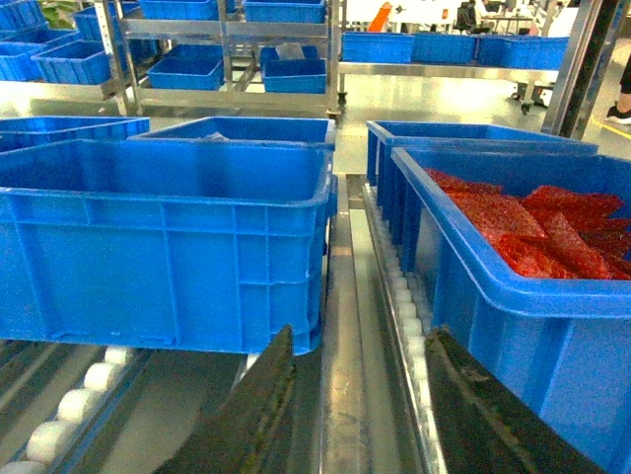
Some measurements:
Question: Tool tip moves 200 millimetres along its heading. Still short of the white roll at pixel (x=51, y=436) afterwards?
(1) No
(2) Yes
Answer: 1

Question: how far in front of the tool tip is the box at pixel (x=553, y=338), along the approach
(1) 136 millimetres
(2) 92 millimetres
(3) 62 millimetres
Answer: 2

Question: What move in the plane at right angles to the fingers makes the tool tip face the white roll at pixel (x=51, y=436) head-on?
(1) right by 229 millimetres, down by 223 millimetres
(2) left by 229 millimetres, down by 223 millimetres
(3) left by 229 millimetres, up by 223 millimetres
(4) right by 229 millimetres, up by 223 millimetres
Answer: 2

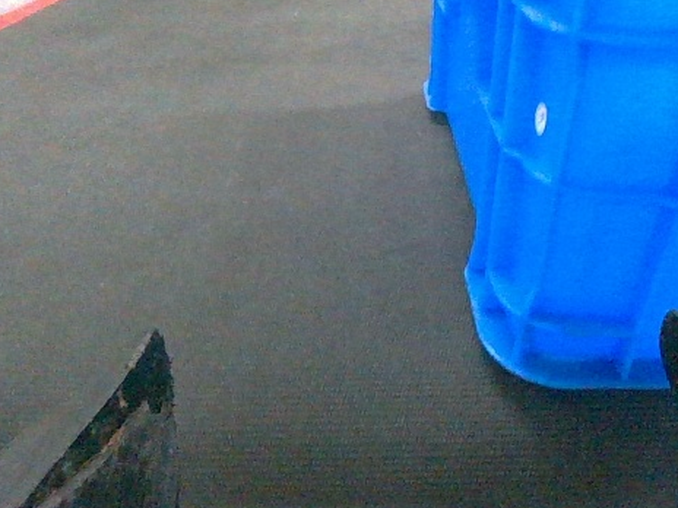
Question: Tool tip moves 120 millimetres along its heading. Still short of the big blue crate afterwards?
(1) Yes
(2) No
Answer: 2

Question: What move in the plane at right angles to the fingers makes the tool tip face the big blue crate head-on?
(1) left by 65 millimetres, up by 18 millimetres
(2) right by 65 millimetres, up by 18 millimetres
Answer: 2

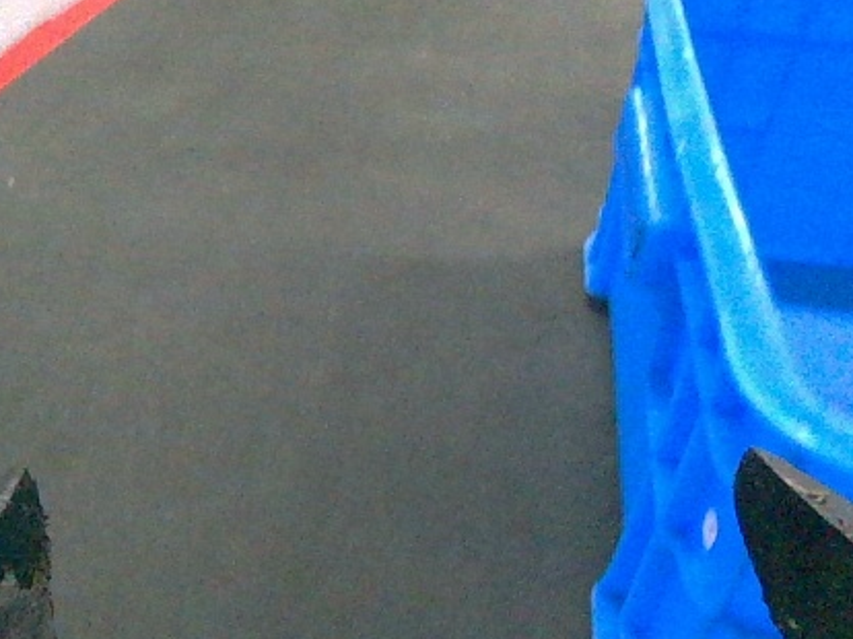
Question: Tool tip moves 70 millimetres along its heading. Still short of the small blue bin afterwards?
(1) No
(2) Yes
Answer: 2

